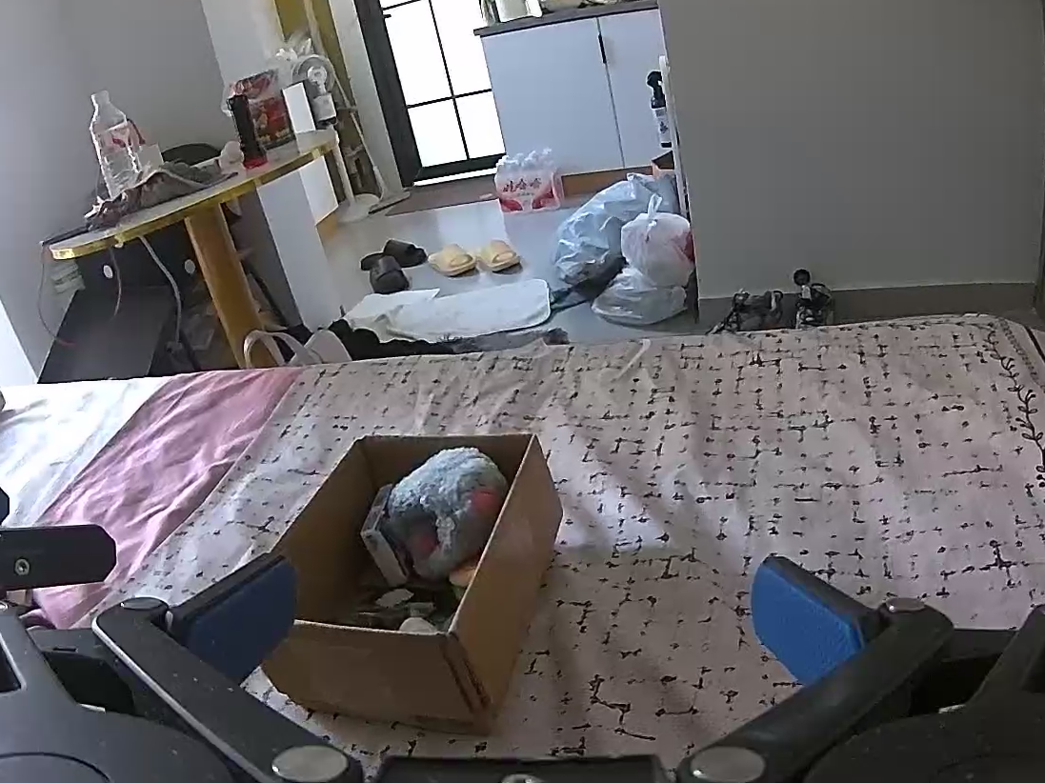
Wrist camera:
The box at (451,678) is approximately 18.6 centimeters in width.
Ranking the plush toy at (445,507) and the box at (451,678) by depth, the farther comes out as the plush toy.
